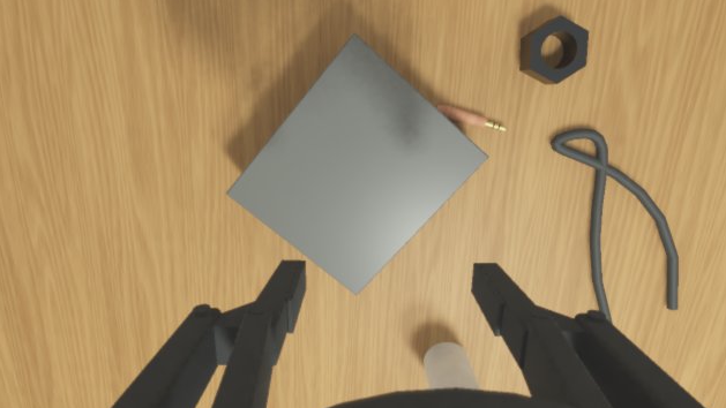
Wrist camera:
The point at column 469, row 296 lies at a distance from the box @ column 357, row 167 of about 13.4 centimetres.
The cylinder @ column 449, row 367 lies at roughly 27.7 centimetres from the camera.
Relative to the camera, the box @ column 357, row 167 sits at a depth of 22.7 centimetres.
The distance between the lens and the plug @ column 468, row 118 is 25.3 centimetres.
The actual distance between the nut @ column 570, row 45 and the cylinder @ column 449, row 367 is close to 21.5 centimetres.
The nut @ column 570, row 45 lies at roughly 23.9 centimetres from the camera.
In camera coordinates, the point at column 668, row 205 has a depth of 27.5 centimetres.
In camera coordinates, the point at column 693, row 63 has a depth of 25.1 centimetres.
